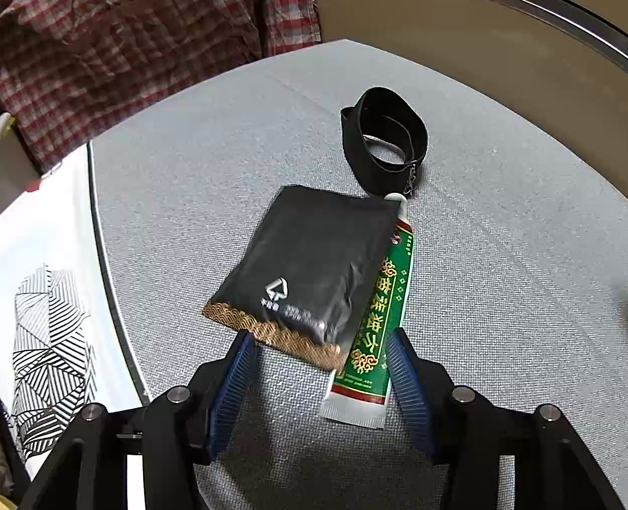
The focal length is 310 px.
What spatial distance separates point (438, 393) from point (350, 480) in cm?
5.7

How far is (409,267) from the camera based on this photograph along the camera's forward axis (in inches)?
5.93

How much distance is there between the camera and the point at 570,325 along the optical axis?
12.5 cm

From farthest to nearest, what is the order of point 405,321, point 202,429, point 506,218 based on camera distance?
point 506,218, point 405,321, point 202,429

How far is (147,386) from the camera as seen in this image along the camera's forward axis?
11.9 centimetres

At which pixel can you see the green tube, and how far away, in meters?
(377, 317), 0.134 meters

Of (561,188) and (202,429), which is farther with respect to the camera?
(561,188)

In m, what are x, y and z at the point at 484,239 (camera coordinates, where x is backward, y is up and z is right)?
(-0.159, 0.009, 0.098)

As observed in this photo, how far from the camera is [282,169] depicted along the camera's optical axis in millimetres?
195

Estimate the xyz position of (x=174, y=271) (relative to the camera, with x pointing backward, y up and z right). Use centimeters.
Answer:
(-15.5, -0.8, -7.5)

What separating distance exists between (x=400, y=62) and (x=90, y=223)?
359 mm

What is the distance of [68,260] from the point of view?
158 millimetres

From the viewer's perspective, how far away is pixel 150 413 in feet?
0.217

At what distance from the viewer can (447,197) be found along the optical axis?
0.178 metres

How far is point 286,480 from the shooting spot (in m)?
0.098

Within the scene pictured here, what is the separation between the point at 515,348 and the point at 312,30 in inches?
21.24

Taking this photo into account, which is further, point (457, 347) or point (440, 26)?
point (440, 26)

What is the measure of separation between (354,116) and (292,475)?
0.593ft
